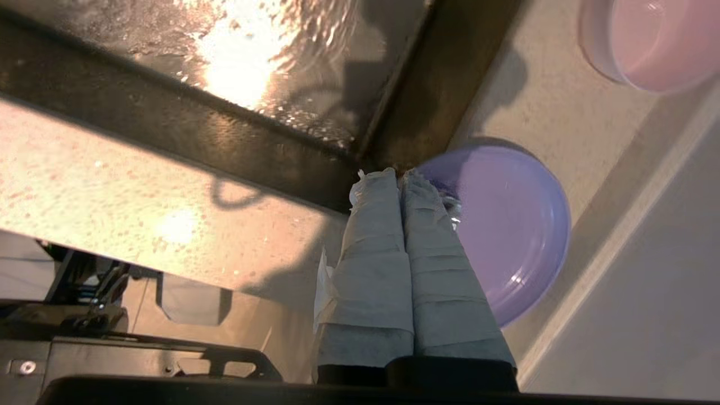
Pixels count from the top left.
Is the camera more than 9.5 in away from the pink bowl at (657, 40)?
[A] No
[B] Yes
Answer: [B] Yes
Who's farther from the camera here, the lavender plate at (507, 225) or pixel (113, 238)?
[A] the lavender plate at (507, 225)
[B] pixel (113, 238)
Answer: [A] the lavender plate at (507, 225)
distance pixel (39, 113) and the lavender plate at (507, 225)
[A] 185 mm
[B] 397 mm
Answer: [B] 397 mm
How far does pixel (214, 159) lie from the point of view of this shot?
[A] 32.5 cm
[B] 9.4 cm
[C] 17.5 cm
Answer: [A] 32.5 cm
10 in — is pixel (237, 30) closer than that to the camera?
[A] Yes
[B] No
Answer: [B] No
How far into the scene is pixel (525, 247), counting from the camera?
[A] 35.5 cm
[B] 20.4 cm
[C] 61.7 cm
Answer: [A] 35.5 cm
